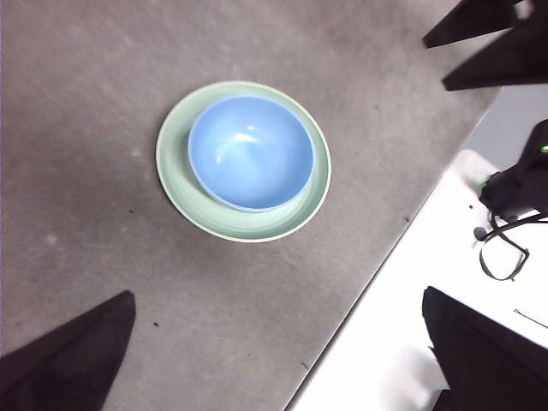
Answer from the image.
Horizontally, the white platform located at (379, 366) falls on this side of the gripper in the photo: right
The green plate located at (227, 223) lies, in relation to the white platform located at (379, 366), on the left side of it in the image.
The vertical direction in the picture that takes the green plate located at (227, 223) to the blue bowl located at (250, 147) is up.
From the camera's view, relative to the blue bowl located at (250, 147), the white platform located at (379, 366) is on the right.
